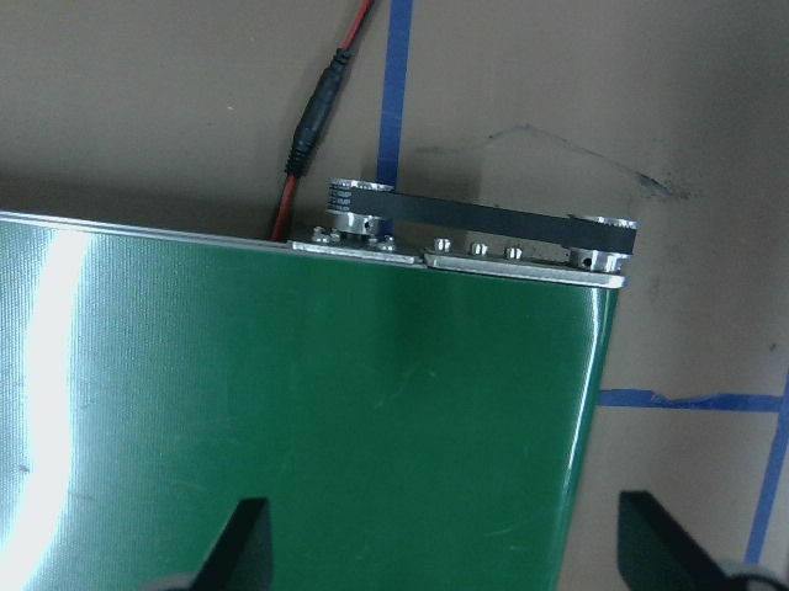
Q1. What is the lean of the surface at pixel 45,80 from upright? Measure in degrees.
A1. 90

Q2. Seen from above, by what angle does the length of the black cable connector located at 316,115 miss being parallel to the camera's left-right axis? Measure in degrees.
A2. 66

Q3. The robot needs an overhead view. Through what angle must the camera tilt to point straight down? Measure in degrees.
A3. 13

